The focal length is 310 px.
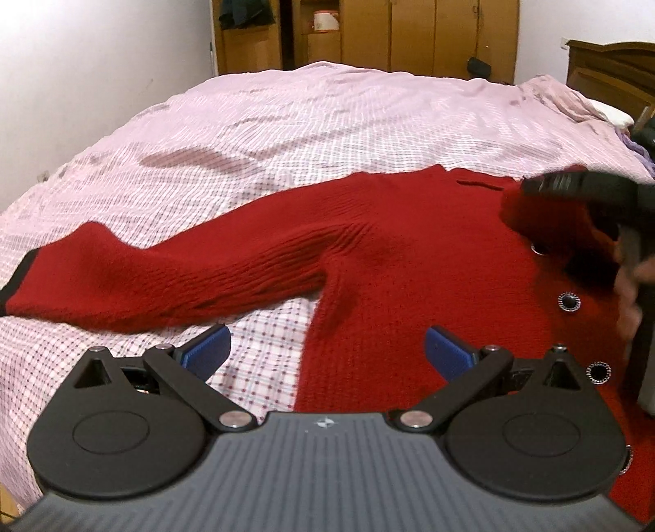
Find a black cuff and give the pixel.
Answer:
(18, 278)

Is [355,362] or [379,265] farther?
[379,265]

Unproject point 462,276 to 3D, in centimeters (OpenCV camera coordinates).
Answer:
(10.8, 1.5, 23.3)

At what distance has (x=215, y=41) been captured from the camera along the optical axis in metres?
2.634

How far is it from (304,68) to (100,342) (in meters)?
1.400

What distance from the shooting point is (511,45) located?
1.921 metres

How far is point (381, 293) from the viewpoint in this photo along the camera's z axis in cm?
22.1

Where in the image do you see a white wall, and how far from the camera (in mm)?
[102, 69], 1342 mm

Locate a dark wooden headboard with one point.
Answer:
(610,69)

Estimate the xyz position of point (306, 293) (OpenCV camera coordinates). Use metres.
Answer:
(-0.017, 0.026, 0.226)

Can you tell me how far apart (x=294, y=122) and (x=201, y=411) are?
21.87 inches

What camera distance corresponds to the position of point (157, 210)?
0.319m

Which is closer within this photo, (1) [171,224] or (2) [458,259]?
(2) [458,259]

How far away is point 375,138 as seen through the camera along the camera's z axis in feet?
1.519

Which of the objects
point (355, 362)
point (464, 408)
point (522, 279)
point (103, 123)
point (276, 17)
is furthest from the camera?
point (276, 17)

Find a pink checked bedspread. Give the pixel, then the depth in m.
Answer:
[310,122], 0.537 m

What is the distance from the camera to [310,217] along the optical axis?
0.929 feet

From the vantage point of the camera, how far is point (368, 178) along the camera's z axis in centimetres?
34.5

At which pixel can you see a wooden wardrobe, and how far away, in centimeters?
(409, 32), 203.7 centimeters

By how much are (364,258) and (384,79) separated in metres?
1.048

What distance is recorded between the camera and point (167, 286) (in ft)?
0.662

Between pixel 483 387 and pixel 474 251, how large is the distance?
0.209 meters
